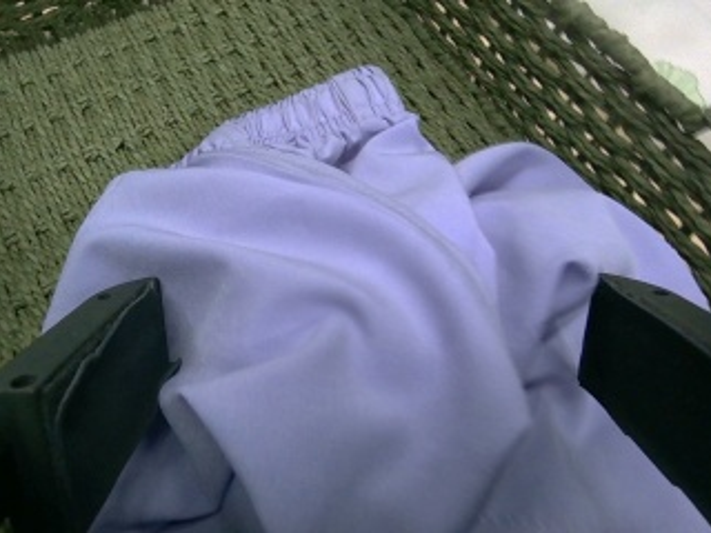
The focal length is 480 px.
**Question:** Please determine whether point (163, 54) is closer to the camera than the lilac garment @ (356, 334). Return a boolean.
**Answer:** false

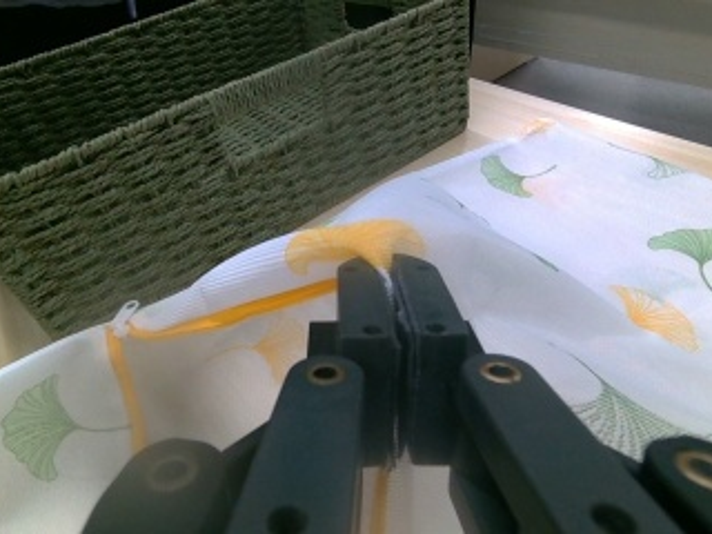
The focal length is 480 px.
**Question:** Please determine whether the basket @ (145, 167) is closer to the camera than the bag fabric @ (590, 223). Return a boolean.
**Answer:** true

